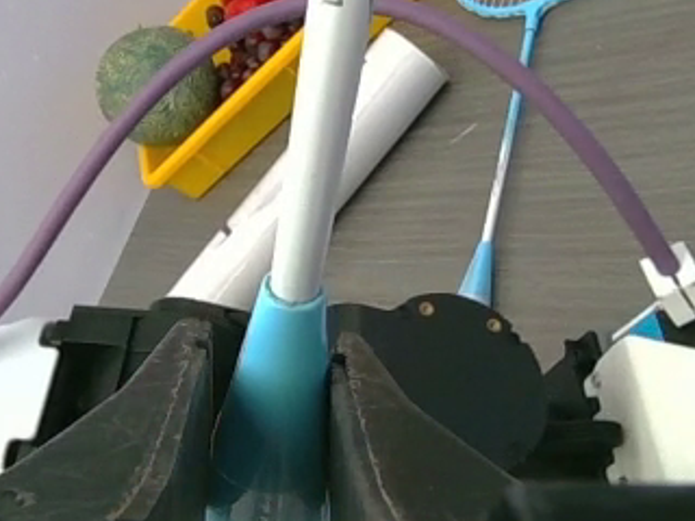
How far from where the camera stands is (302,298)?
0.12 m

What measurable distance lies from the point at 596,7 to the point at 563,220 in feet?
0.58

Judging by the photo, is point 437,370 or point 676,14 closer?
point 437,370

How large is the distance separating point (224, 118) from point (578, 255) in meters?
0.38

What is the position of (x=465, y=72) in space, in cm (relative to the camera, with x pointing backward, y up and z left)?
(-68.6, 15.1, -9.4)

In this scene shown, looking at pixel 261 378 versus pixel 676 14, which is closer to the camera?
pixel 261 378

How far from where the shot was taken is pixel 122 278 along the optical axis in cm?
89.6

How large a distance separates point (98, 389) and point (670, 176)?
1.222ft

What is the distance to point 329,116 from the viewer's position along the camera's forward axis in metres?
0.10

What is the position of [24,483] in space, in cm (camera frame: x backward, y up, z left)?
(-7.7, -2.1, 3.0)

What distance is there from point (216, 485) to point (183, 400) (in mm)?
29

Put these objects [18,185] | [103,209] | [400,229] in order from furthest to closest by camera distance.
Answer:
[103,209], [18,185], [400,229]

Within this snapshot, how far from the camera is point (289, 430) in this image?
12.4cm

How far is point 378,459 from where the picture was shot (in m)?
0.09

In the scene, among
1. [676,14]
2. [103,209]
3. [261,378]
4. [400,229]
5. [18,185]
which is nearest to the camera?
[261,378]

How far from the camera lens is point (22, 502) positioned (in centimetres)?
7.0

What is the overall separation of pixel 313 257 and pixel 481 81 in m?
0.58

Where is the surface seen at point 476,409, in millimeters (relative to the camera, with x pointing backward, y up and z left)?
(-245, -42, -36)

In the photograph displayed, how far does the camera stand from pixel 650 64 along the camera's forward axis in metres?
0.57

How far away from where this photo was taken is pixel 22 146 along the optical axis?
92.1 cm

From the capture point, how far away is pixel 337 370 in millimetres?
123

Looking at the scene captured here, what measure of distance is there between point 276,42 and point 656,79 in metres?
0.36

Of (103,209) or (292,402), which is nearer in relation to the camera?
(292,402)
